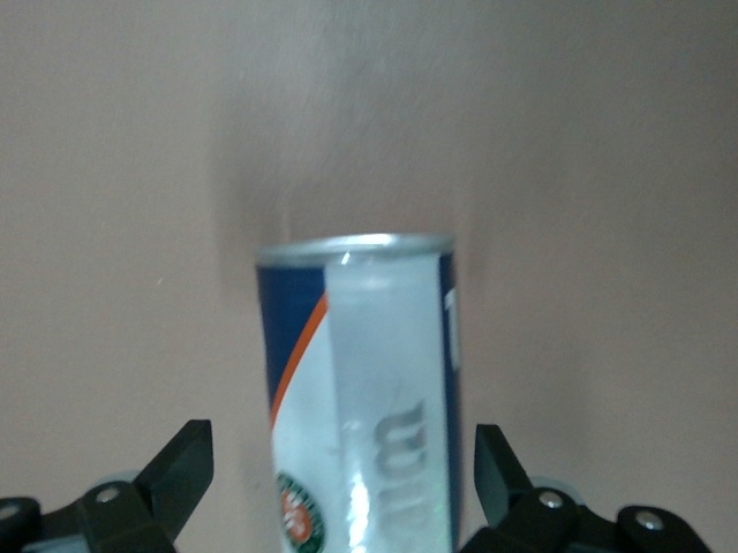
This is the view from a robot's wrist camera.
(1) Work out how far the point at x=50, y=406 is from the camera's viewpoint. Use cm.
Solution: Relative to the camera, the point at x=50, y=406 sits at a depth of 22.3 cm.
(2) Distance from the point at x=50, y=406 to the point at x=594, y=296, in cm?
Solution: distance from the point at x=594, y=296 to the point at x=50, y=406 is roughly 27.0 cm
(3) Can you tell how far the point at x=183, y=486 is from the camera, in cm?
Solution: From the viewpoint of this photo, the point at x=183, y=486 is 12.9 cm away.
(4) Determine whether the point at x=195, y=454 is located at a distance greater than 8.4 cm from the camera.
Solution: Yes
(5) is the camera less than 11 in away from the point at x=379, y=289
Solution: Yes
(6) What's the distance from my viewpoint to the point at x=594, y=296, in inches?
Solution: The point at x=594, y=296 is at a depth of 7.9 in.
